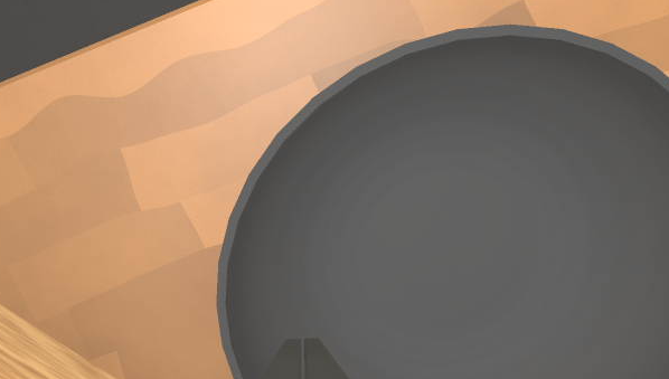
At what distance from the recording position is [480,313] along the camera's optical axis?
0.740ft

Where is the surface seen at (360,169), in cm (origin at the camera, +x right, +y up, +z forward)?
(1.0, 0.8, 20.2)

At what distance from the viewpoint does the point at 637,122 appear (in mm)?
183

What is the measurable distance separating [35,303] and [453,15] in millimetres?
207

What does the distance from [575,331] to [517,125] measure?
91 millimetres

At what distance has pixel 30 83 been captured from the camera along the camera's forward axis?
0.621 ft

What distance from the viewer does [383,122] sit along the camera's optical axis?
7.54 inches

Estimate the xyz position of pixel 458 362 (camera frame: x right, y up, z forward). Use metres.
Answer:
(0.053, -0.075, 0.228)

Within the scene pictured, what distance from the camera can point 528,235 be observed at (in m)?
0.218

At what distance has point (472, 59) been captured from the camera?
0.174 meters

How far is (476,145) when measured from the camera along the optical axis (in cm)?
20.5

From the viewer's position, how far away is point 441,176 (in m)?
0.208
